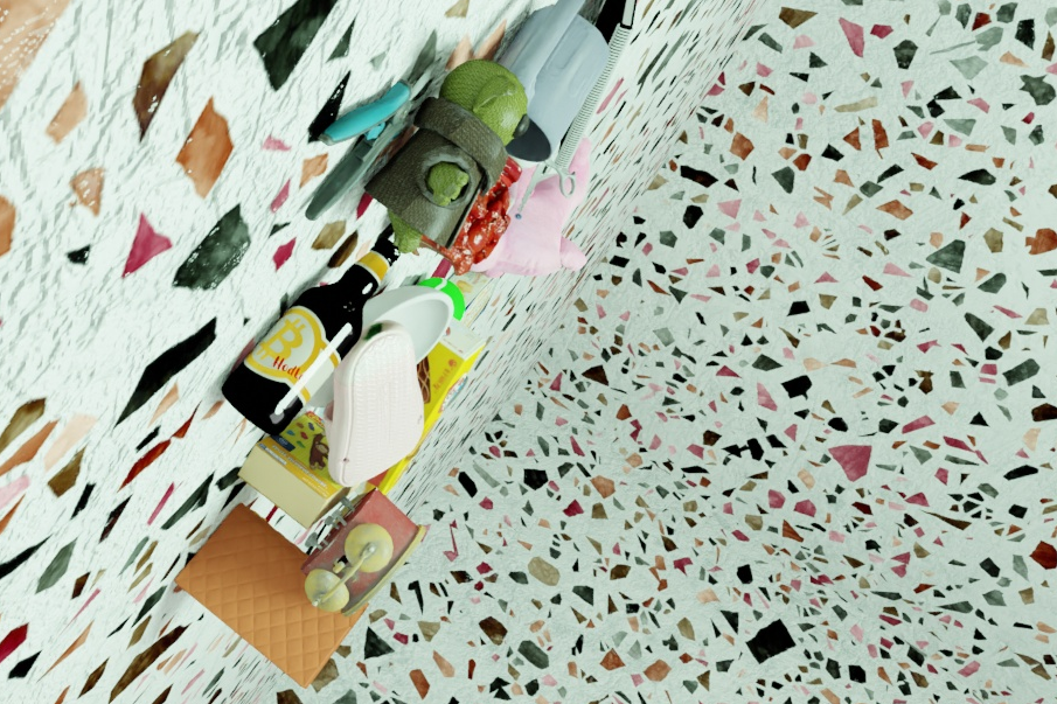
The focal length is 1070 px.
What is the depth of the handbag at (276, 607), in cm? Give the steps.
Edges: (206, 539), (338, 647)
Physical span parallel to the image plane ≈ 17.8 cm
Span in pixels = √((338 - 206)² + (647 - 539)²) = 171 px
Distance = focal length × physical span / span in pixels = 1070 × 17.8 / 171 = 111.4 cm
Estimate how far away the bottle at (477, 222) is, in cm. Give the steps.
Edges: (422, 246), (513, 159)
Physical span parallel to the image plane ≈ 11.2 cm
Span in pixels = √((513 - 422)² + (246 - 159)²) = 126 px
Distance = focal length × physical span / span in pixels = 1070 × 11.2 / 126 = 95.1 cm
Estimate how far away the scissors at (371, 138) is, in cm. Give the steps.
Edges: (432, 64), (312, 220)
Physical span parallel to the image plane ≈ 13.4 cm
Span in pixels = √((432 - 312)² + (220 - 64)²) = 197 px
Distance = focal length × physical span / span in pixels = 1070 × 13.4 / 197 = 72.8 cm
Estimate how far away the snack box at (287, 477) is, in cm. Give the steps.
Edges: (254, 489), (324, 419)
Physical span parallel to the image plane ≈ 10.0 cm
Span in pixels = √((324 - 254)² + (489 - 419)²) = 99 px
Distance = focal length × physical span / span in pixels = 1070 × 10.0 / 99 = 108.1 cm
